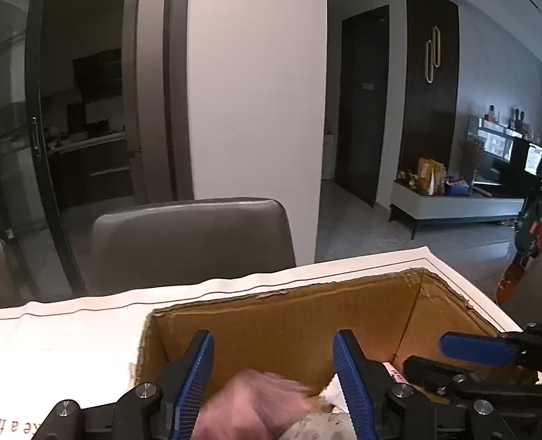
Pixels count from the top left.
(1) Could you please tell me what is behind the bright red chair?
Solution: The chair is actually dark grey, not red; a pale wall is behind it.
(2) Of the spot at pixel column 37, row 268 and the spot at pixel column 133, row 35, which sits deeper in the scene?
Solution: spot at pixel column 37, row 268
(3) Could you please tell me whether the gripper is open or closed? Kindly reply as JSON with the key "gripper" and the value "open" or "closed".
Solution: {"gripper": "open"}
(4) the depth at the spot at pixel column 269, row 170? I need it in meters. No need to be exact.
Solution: 1.3
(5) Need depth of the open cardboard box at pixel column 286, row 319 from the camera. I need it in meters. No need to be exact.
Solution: 0.2
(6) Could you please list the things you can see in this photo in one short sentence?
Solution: I can see a cardboard box with some items in it, a white tablecloth, a dark chair, a glass door, a cabinet and parts of a gripper.
